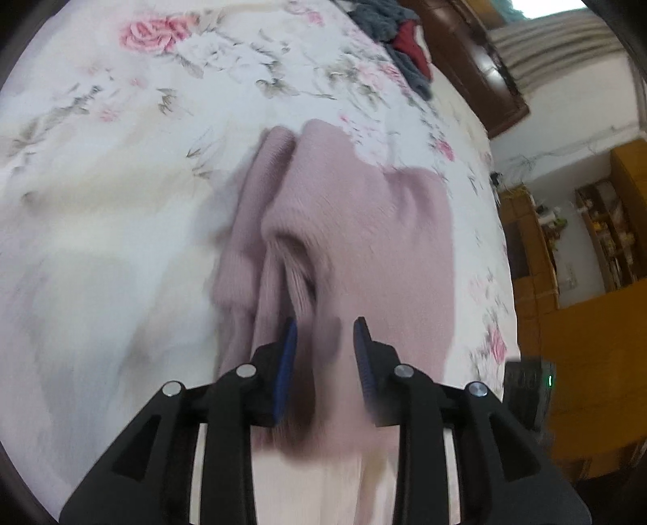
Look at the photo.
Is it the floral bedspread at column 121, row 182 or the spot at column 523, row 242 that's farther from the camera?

It's the spot at column 523, row 242.

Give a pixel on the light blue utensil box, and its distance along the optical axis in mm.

This image doesn't seem to have a light blue utensil box in it.

